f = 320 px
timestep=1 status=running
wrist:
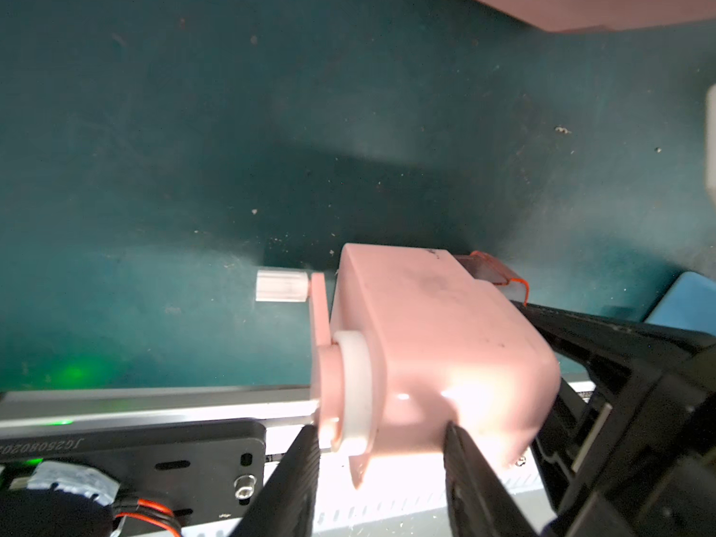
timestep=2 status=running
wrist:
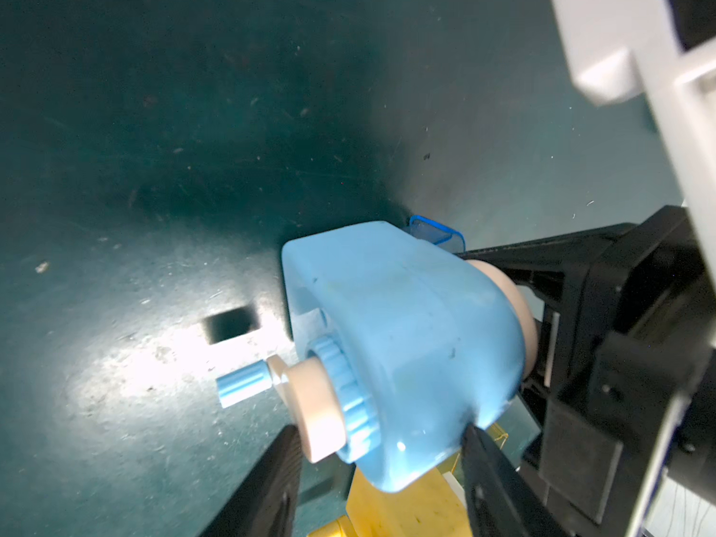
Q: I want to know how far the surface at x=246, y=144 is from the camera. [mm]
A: 110
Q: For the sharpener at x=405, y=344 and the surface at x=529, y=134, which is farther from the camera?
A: surface at x=529, y=134
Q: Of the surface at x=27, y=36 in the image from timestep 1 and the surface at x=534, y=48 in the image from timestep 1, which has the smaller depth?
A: surface at x=27, y=36 in the image from timestep 1
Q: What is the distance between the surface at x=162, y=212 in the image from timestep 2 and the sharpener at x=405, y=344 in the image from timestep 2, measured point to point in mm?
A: 85
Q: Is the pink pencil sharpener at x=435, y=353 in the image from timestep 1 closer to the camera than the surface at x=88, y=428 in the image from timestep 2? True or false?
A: True
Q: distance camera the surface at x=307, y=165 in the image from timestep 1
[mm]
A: 121
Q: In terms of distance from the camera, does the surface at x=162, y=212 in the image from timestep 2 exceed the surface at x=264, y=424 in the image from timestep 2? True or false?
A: False
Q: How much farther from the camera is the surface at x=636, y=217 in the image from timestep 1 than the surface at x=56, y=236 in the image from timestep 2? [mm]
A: 64
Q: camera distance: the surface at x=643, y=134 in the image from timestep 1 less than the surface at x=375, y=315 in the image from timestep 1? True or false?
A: False
